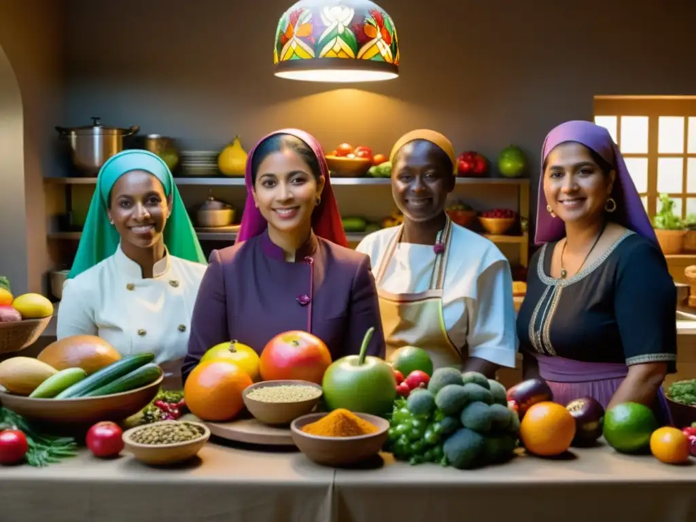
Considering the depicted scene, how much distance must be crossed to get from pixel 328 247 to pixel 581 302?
72 centimetres

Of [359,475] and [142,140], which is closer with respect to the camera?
[359,475]

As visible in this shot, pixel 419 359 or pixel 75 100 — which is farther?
pixel 75 100

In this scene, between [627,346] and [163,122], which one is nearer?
[627,346]

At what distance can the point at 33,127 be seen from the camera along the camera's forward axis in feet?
17.8

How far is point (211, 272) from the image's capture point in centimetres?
231

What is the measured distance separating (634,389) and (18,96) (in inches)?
170

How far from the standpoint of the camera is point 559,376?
2.41 meters

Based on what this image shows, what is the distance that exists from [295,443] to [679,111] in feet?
19.4

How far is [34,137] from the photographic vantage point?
17.8 feet

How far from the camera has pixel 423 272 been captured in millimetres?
2754

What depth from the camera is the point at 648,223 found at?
94.6 inches

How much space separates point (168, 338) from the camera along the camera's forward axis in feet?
8.32

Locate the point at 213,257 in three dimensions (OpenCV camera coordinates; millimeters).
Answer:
(-375, -9, 2344)

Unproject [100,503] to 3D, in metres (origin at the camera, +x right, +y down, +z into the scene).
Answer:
(-0.48, 0.47, 1.63)

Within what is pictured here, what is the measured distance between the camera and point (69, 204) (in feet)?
19.6

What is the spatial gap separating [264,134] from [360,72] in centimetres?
329

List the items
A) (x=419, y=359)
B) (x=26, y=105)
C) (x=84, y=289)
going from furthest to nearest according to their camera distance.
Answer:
1. (x=26, y=105)
2. (x=84, y=289)
3. (x=419, y=359)

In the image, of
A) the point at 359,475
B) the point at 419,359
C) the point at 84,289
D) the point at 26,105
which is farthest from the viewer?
the point at 26,105

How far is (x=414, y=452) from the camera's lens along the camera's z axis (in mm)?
1716

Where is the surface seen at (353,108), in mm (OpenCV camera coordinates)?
(36, -1085, 5992)

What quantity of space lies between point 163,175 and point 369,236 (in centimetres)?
77

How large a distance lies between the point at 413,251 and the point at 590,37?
12.4 ft
